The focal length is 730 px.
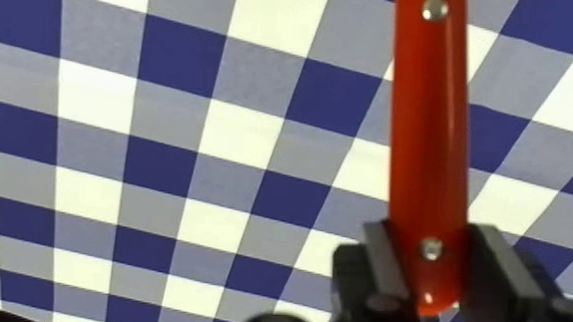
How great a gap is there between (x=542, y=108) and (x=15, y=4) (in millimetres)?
269

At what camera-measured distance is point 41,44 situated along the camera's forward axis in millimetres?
381

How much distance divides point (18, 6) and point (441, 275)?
28.3 centimetres

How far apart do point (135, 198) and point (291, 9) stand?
180 mm

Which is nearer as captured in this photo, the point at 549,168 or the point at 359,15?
the point at 359,15

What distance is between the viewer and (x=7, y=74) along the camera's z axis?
1.309ft

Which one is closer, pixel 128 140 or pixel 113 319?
pixel 128 140

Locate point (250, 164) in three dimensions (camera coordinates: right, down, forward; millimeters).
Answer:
(-21, 3, 431)

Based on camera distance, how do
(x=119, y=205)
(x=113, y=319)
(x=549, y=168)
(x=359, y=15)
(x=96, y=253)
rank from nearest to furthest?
(x=359, y=15), (x=549, y=168), (x=119, y=205), (x=96, y=253), (x=113, y=319)

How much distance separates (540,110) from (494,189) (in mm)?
65

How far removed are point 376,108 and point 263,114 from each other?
0.062 meters

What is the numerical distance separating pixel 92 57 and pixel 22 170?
4.47 inches

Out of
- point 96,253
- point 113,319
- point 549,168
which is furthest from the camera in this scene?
point 113,319

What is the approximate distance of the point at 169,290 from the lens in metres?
0.539

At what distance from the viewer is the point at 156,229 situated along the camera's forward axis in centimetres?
48.6

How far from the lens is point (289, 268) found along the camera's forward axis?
0.503 metres

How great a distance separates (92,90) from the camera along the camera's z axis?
1.314 feet

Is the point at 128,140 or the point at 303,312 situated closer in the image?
the point at 128,140

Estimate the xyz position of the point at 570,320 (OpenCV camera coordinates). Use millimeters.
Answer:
(49, 27, 124)

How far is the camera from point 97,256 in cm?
51.7

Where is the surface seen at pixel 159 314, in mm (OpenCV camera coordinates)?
(-99, 119, 564)

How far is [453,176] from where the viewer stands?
16.0 centimetres

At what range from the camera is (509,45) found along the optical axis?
0.351 m
